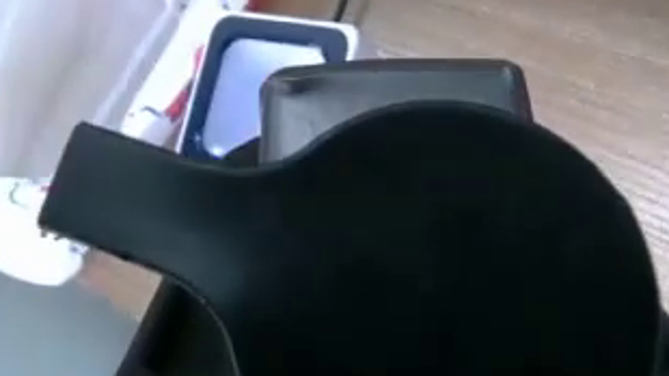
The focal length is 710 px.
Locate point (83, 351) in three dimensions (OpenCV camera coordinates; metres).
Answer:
(-0.452, 0.293, 1.260)

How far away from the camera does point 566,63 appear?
0.395 metres

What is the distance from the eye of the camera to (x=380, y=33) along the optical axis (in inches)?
17.47

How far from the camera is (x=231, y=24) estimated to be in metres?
0.391

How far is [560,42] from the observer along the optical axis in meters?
0.401

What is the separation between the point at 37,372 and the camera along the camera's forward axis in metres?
1.276

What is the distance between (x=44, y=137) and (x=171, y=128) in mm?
139

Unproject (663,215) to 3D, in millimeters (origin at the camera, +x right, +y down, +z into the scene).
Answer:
(162, 13, 353)

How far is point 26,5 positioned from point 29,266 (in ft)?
0.549

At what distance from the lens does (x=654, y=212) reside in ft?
1.165

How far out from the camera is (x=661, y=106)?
370 millimetres

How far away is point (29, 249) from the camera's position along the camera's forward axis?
437 millimetres

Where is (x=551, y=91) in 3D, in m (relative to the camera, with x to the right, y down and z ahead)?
(0.119, -0.053, 0.393)

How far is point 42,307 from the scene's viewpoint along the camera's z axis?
132.3cm
